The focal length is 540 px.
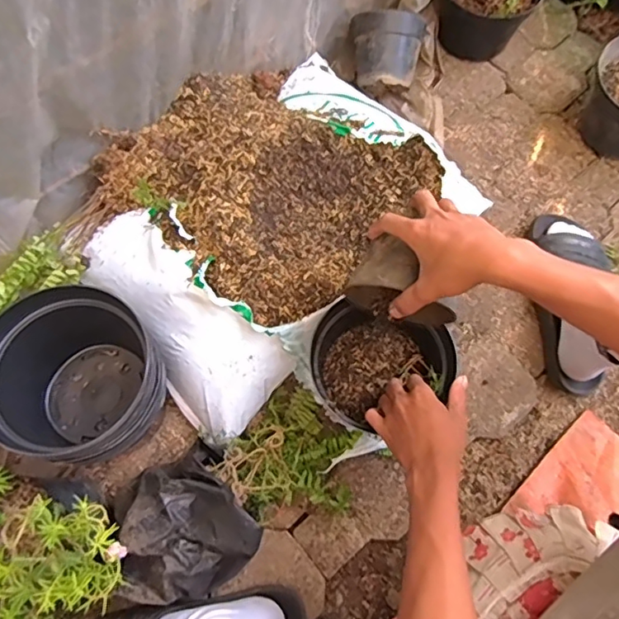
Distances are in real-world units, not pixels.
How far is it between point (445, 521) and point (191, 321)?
36.9 centimetres

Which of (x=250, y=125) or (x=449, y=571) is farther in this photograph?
(x=250, y=125)

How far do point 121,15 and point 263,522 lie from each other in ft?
2.025

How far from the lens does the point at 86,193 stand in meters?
0.761

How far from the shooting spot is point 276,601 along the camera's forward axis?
0.643 m

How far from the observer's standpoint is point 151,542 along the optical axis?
1.861ft

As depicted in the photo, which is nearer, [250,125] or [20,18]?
[20,18]

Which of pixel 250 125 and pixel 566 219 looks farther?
pixel 566 219

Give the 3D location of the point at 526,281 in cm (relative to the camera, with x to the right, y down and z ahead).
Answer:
(17.4, -2.3, 43.3)

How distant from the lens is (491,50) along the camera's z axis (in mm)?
955

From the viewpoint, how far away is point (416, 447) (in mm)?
546

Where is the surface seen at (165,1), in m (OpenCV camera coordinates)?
(-0.167, -0.358, 0.627)

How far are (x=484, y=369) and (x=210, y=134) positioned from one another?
1.635 feet

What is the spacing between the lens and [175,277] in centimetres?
66.3

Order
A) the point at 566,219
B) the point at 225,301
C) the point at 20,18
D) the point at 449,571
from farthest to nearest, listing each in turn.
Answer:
1. the point at 566,219
2. the point at 225,301
3. the point at 20,18
4. the point at 449,571

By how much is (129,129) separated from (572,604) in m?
0.739

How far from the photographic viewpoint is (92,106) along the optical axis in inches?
26.99

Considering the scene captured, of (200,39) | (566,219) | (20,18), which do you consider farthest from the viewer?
(566,219)

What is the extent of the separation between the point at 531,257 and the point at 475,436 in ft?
1.222

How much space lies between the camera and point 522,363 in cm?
77.1

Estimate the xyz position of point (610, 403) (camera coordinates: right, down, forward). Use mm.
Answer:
(442, 138, 794)

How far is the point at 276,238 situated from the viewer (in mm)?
709

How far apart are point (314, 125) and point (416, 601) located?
568 mm
